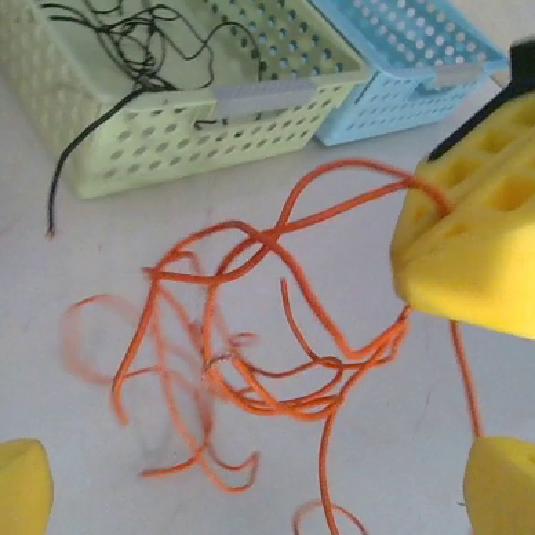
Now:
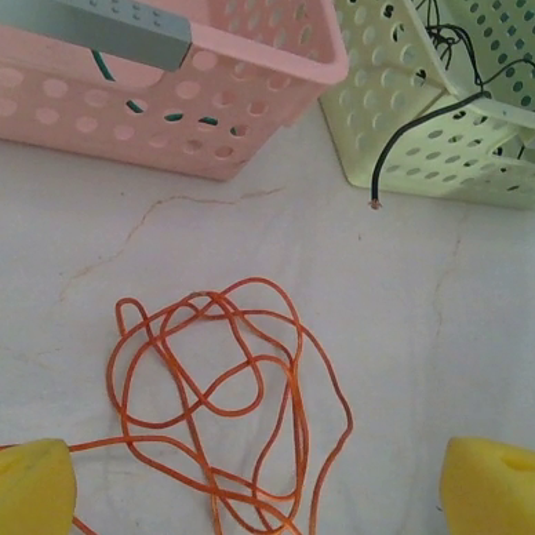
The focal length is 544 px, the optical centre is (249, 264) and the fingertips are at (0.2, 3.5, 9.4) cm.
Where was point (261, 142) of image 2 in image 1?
out of view
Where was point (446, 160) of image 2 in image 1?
[156, 150]
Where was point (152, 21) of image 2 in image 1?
out of view
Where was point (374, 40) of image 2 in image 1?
[42, 62]
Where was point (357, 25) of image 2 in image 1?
[27, 50]
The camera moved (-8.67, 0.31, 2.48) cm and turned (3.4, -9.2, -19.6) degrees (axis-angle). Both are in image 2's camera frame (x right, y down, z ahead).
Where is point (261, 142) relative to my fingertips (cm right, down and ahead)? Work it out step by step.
Same point in image 1: out of view, so can't triangulate
Depth ≈ 23.0 cm
Right of the camera = (x - centre x) × depth / focal length = (261 - 249) × 23.0 / 544 = 0.5 cm
Down from the camera = (y - centre y) × depth / focal length = (142 - 264) × 23.0 / 544 = -5.2 cm
From the fingertips = (right, down, depth) - fingertips = (0.5, -5.2, 23.0) - (0.2, 3.5, 9.4) = (0.3, -8.7, 13.6) cm
Between the fingers? no
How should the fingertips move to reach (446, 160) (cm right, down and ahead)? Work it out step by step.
Same point in image 1: (156, 150)
Lens distortion: small
Corrected for the turn = (156, 150) rotated by (-3.4, 9.2, 19.6) degrees = (280, 174)
Parallax in x = 280 - 446 = -166 px
Pixels from centre = 280 - 249 = 31 px
Depth = (focal length × move right - pixels from centre × move ahead) / parallax = (544 × (-8.67) - 31 × 2.48) / (-166) = (-4716.48 - 76.88) / (-166) = -4793.36 / (-166) = 28.9 cm
Right of the camera = (x - centre x) × depth / focal length = (446 - 249) × 28.9 / 544 = 10.5 cm
Down from the camera = (y - centre y) × depth / focal length = (160 - 264) × 28.9 / 544 = -5.5 cm
From the fingertips = (right, down, depth) - fingertips = (10.5, -5.5, 28.9) - (0.2, 3.5, 9.4) = (10.3, -9.0, 19.5) cm
Between the fingers? no
